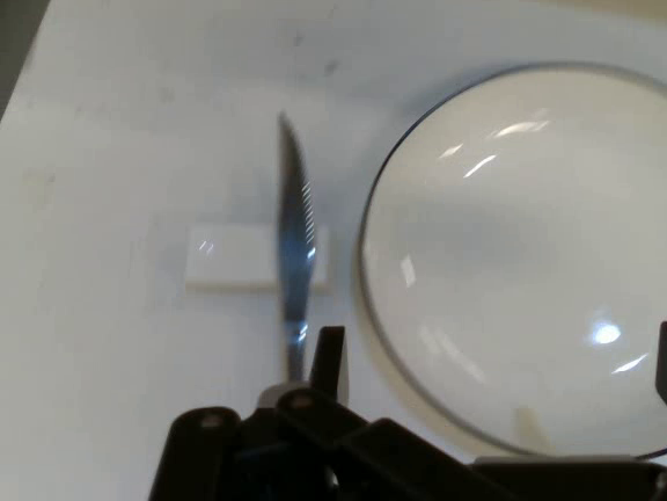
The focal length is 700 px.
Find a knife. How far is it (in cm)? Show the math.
Pixel: (297, 248)
Endpoints: (278, 247), (314, 247)
Apparent span = 314 − 278 = 36 px
Real span ≈ 1.9 cm
Distance = focal length × real span / apparent span = 700 × 1.9 / 36 = 36.9 cm
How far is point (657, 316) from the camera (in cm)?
32.0
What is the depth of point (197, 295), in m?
0.356
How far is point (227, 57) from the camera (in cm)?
40.5
